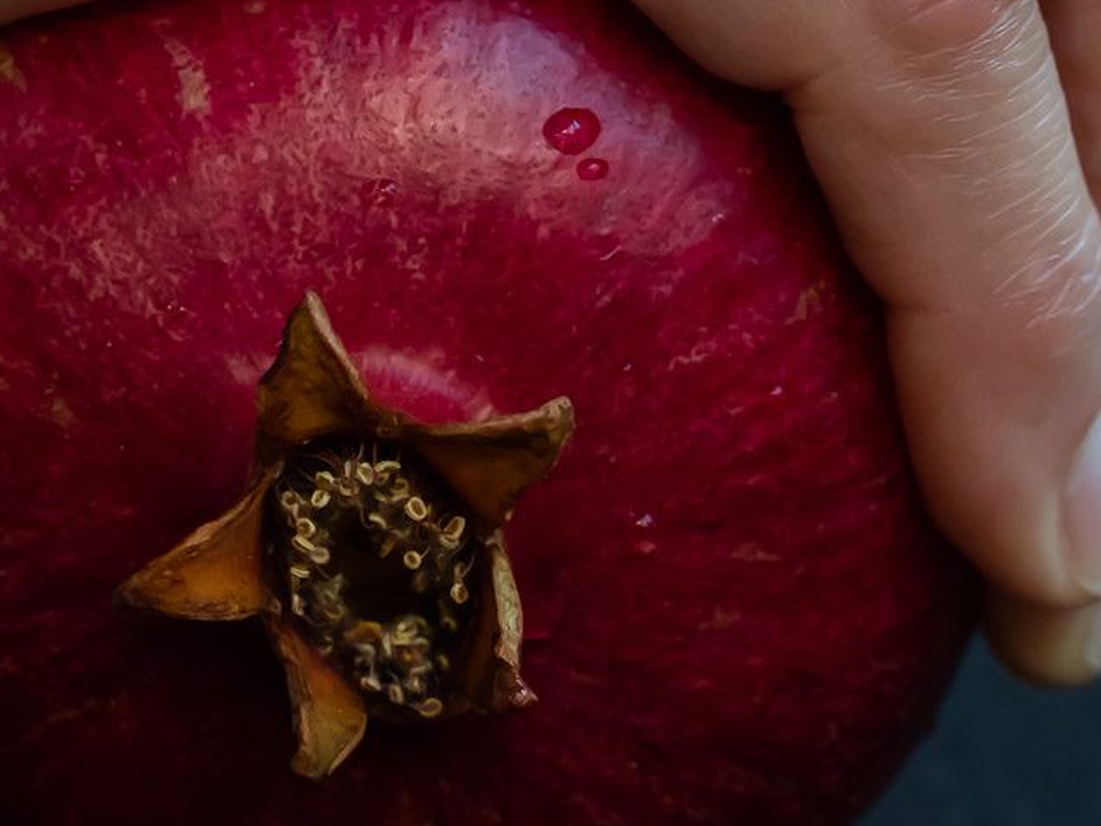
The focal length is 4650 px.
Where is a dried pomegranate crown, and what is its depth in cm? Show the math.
Position in the image: (365, 551)
Edges: (308, 295), (381, 718)
Span in the image = √((381 - 308)² + (718 - 295)²) = 429 px
Physical span ≈ 2.9 cm
Depth = focal length × physical span / span in the image = 4650 × 2.9 / 429 = 31.4 cm
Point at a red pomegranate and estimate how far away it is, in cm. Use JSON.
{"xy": [353, 534], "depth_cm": 31.9}
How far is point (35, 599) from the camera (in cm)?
33.4
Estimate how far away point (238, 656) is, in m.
0.332
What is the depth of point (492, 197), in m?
0.327
